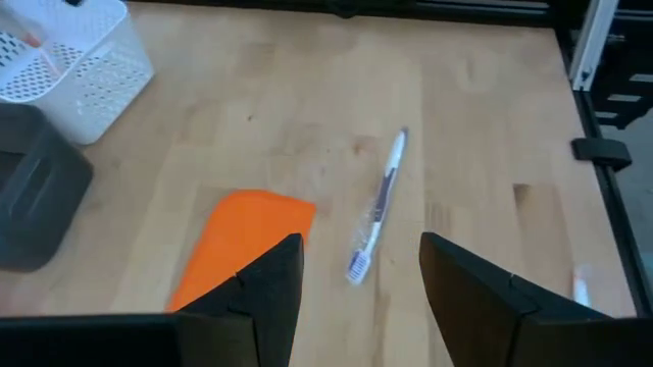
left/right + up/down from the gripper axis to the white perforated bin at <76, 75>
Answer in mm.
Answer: Move the gripper 249 mm left and 49 mm up.
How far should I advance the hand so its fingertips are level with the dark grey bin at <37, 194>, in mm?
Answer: About 164 mm along the axis.
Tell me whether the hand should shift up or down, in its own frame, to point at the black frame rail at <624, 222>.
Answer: In the gripper's own frame, the vertical direction toward the black frame rail at <624, 222> is down.
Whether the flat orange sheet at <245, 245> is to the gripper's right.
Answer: No.
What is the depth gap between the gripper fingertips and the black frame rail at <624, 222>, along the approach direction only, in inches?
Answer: The black frame rail at <624, 222>: 7.7 in.
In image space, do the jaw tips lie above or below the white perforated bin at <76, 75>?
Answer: In the image, the jaw tips are below the white perforated bin at <76, 75>.
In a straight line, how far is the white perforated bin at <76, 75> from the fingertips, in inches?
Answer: The gap is 13.4 in.
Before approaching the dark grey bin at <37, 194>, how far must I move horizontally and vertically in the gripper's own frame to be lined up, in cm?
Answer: The alignment correction needed for the dark grey bin at <37, 194> in the tool frame is 26.1 cm left and 4.6 cm down.
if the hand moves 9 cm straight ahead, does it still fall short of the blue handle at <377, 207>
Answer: Yes.
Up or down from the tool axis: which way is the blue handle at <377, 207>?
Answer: In gripper coordinates, pointing straight at the blue handle at <377, 207> requires the gripper to move down.
